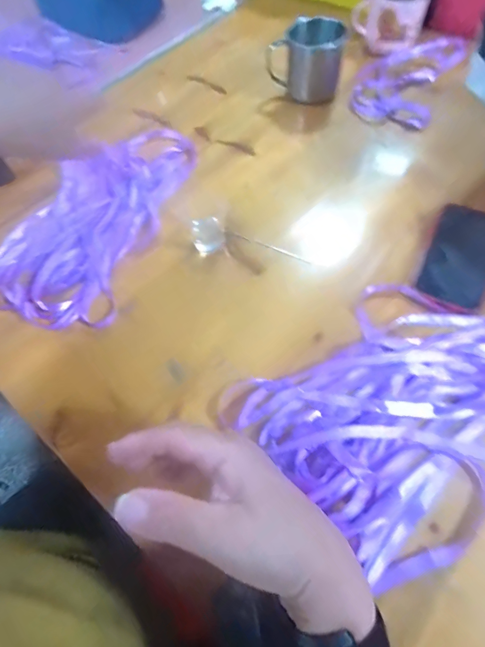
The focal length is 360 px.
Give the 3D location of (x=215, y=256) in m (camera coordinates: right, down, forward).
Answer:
(-0.030, -0.075, 0.399)

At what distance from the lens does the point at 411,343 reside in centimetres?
32.6

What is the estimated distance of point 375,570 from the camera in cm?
25.4

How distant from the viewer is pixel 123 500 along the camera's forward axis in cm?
17.9

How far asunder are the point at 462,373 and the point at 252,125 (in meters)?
0.422

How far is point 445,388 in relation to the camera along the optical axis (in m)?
0.306

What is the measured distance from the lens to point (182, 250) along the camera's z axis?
1.331 ft

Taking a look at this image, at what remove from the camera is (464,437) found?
292 mm

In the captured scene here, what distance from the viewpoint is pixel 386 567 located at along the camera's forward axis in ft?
0.836

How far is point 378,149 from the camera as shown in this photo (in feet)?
1.551

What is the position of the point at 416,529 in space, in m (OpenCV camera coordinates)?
(0.129, 0.154, 0.265)

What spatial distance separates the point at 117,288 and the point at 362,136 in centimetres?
38.4

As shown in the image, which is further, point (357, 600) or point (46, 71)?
point (46, 71)

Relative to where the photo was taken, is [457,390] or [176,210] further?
[176,210]

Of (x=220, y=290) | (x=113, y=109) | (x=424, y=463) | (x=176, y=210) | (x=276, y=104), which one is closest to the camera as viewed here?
(x=424, y=463)

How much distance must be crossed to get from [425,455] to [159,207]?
381 mm

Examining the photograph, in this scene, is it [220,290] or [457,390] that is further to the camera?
[220,290]

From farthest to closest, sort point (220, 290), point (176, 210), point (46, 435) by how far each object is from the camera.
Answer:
point (176, 210) > point (220, 290) > point (46, 435)

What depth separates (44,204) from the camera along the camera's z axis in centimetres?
44.8

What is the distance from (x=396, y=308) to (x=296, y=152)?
262mm

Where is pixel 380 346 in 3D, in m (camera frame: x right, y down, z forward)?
(0.125, 0.021, 0.323)

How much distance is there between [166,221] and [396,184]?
0.947ft

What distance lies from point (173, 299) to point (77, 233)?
5.79 inches
